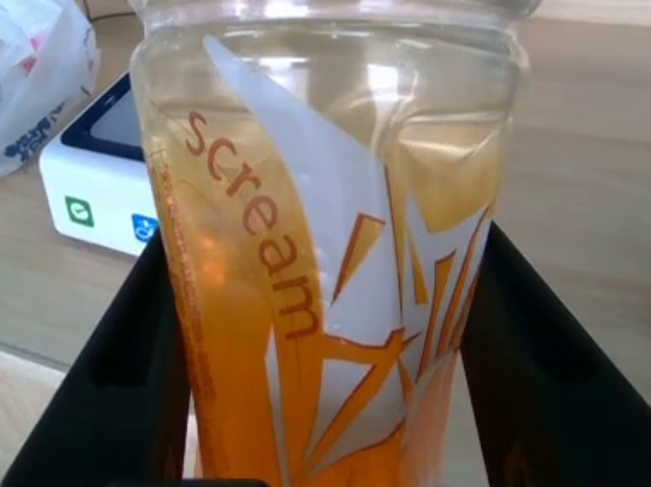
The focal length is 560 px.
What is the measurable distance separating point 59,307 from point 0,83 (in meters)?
0.180

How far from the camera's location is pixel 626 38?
1.555ft

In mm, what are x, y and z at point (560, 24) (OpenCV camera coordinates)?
(203, -190, 501)

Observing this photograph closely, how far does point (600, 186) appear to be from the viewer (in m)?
0.339

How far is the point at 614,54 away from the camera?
1.491ft

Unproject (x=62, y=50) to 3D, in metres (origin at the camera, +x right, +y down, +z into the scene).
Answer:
(-0.198, -0.146, 0.408)

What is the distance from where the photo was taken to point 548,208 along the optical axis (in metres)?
0.328

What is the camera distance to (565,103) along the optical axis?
1.325 ft

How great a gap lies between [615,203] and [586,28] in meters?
0.235

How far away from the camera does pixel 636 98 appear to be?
0.407m

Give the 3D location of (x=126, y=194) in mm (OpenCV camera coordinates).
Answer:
(-101, -25, 279)

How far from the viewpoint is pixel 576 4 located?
20.10 inches

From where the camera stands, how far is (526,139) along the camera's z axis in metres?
0.375

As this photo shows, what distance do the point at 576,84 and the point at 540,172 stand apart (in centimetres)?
11.4

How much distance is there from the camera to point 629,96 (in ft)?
1.336
